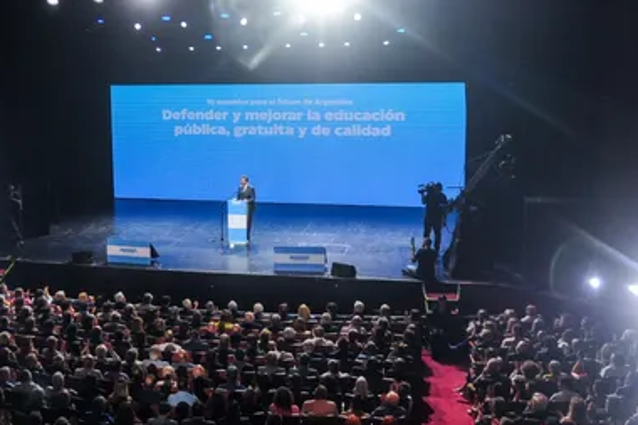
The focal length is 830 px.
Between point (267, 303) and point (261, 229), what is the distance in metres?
4.72

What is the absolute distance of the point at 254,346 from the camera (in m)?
12.0

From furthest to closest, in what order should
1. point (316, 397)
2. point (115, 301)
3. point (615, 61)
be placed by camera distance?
point (615, 61) > point (115, 301) > point (316, 397)

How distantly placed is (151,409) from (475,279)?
30.4ft

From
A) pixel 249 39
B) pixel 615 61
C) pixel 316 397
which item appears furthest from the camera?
pixel 249 39

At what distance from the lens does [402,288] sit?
16.2m

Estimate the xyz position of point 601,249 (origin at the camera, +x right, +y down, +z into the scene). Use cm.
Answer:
(542, 71, 1696)

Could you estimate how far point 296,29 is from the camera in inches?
832

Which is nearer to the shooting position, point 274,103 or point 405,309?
point 405,309

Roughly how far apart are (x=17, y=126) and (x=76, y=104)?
151 inches

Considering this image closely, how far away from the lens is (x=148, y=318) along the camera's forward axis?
13558 millimetres

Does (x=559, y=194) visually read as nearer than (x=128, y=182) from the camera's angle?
Yes

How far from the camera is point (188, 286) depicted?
16.5m

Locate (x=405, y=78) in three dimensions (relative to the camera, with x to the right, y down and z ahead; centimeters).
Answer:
(223, -353, 2230)

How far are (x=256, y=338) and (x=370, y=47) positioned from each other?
455 inches

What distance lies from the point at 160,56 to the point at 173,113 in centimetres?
170

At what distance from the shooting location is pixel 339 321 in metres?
14.7

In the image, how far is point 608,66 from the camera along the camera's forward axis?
18208 millimetres

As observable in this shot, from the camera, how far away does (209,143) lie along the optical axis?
909 inches

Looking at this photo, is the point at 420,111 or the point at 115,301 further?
the point at 420,111

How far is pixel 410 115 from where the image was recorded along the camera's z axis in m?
22.2

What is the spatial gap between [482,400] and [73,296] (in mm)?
9327

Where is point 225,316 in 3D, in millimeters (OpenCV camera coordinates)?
(-1557, 1735, 13819)
